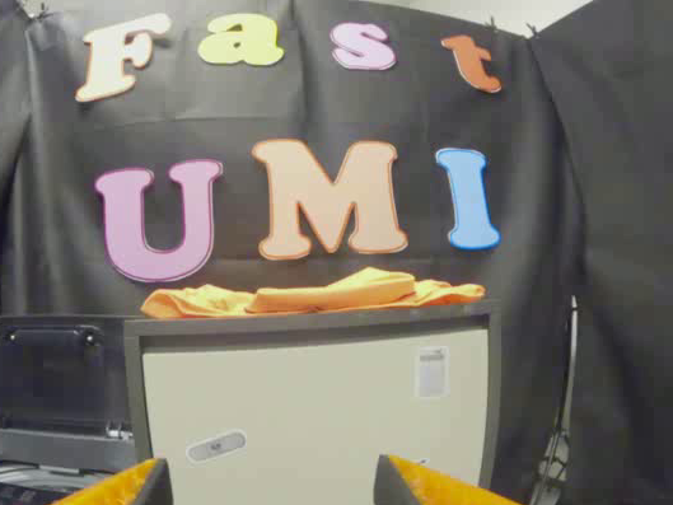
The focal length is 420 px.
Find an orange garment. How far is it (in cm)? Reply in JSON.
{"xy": [377, 289], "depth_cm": 38.7}
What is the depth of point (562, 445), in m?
1.013
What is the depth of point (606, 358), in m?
0.906
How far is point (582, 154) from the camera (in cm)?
95.1
